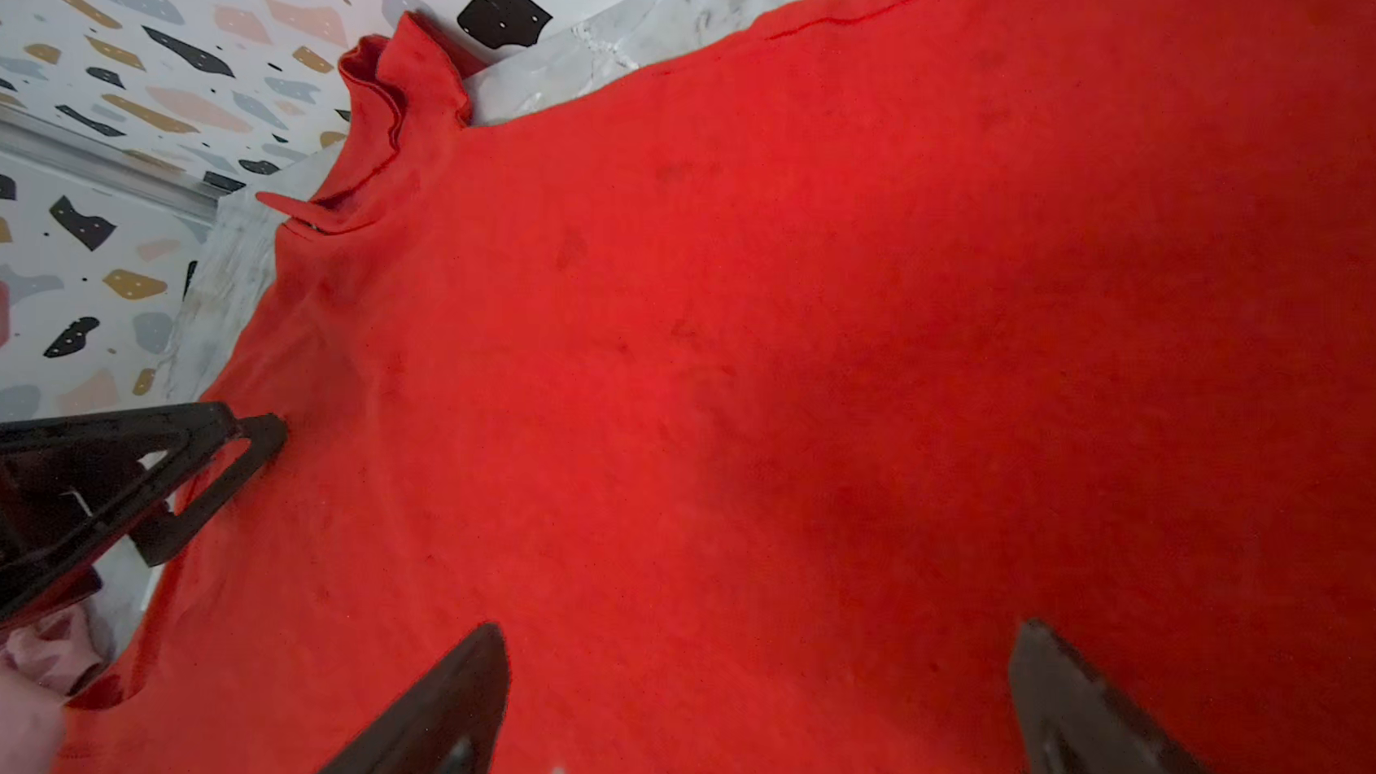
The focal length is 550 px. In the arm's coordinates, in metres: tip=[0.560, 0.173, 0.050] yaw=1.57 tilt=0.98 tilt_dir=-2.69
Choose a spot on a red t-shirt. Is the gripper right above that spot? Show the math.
Red t-shirt: at (1030, 290)
Where the gripper would land: (824, 637)
Error right in the image ≈ 0.051 m
Error up in the image ≈ 0.061 m
Image right, in the arm's axes = (cos(yaw), sin(yaw)) = (cos(1.57), sin(1.57)) = (0.001, 1.000)
Image up, in the arm's axes = (-sin(yaw), cos(yaw)) = (-1.000, 0.001)
Move = error right * image right + error up * image up = 0.051 * (0.001, 1.000) + 0.061 * (-1.000, 0.001) = (-0.061, 0.051) m
Target = tip + move = (0.560, 0.173) + (-0.061, 0.051) = (0.499, 0.224) m
Distance to move = sqrt((-0.061)^2 + 0.051^2) = 0.080 m
Lined up (within 0.02 m)? 0.080 >= 0.02, so no
